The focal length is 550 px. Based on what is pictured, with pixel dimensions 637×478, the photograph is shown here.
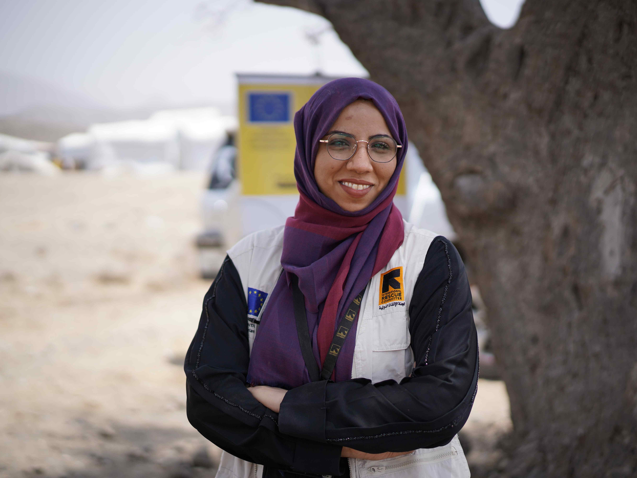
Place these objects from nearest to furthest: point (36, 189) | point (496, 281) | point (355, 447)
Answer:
1. point (355, 447)
2. point (496, 281)
3. point (36, 189)

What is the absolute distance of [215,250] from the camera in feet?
27.1

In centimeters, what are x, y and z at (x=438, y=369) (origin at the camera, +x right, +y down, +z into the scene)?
(29, 31, 132)

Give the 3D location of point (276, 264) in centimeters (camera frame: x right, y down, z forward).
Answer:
(-12, 7, 154)

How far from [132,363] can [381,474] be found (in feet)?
15.9

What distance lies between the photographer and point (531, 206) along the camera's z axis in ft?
8.90

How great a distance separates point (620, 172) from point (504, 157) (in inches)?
20.7

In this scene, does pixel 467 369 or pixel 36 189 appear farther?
pixel 36 189

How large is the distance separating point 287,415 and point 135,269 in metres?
9.73

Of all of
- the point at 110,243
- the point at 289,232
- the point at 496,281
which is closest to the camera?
the point at 289,232

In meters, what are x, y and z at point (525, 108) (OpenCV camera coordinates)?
(1.04, -0.65, 2.74)

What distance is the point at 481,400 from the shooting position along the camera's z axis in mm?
4553

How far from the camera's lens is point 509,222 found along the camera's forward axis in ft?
9.20

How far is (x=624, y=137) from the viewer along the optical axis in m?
2.57

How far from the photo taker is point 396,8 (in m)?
3.13

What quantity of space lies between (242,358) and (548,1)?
2.35m

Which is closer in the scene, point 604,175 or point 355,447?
point 355,447

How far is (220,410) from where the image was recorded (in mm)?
1370

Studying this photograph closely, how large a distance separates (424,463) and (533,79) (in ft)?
6.72

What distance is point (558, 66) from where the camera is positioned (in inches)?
104

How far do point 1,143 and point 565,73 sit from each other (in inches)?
823

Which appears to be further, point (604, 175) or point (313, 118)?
point (604, 175)

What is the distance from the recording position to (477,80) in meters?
2.90
